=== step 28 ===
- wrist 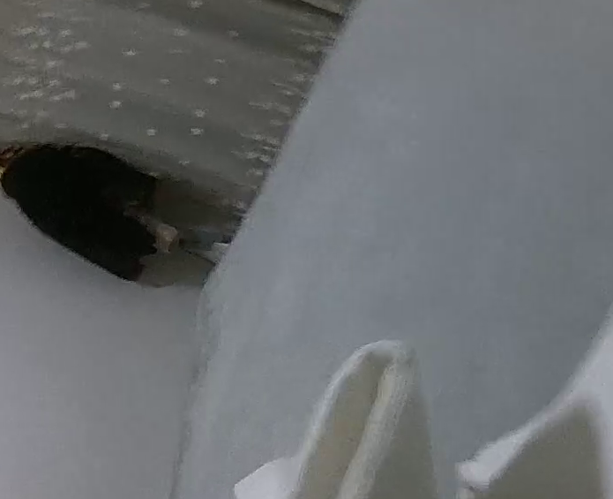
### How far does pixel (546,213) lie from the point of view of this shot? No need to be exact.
0.3 m or so.

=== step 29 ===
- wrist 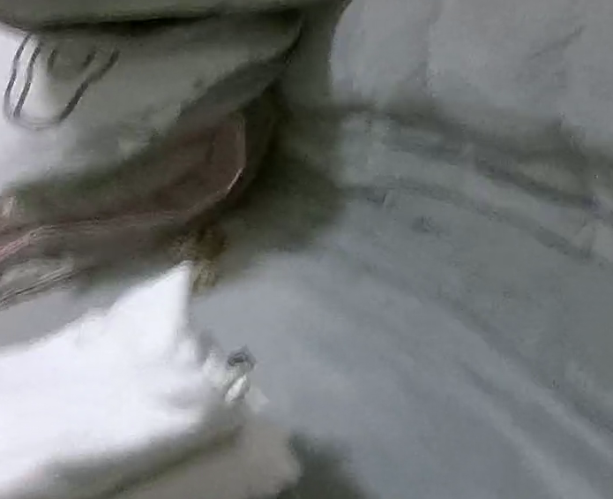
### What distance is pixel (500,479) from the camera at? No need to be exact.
Roughly 0.3 m from the viewpoint.

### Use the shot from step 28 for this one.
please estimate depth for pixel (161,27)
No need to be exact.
The depth is 2.5 m.

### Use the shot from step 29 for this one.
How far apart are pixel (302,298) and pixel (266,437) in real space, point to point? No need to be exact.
~0.3 m

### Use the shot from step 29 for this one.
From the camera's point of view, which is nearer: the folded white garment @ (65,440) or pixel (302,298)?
The folded white garment @ (65,440) is nearer the lens.

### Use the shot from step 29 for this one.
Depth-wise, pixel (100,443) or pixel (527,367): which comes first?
Pixel (100,443) is closer to the camera.

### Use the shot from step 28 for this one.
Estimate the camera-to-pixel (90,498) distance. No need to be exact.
Roughly 2.1 m from the viewpoint.

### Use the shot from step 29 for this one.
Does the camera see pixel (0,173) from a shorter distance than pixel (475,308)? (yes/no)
no

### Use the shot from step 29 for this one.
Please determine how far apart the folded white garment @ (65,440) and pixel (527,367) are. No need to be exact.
Approximately 0.3 m.

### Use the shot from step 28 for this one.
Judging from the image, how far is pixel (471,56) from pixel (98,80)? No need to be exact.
Somewhere around 2.4 m.

